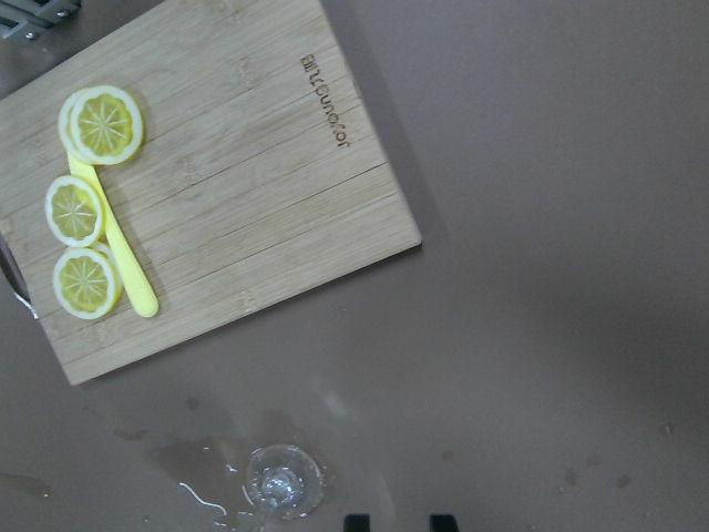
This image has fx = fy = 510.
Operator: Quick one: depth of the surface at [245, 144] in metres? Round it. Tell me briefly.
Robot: Maybe 0.38m.
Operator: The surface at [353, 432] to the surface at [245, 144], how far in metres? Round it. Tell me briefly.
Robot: They're about 0.25m apart.
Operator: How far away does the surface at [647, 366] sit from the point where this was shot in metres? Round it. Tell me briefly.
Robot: Somewhere near 0.37m.
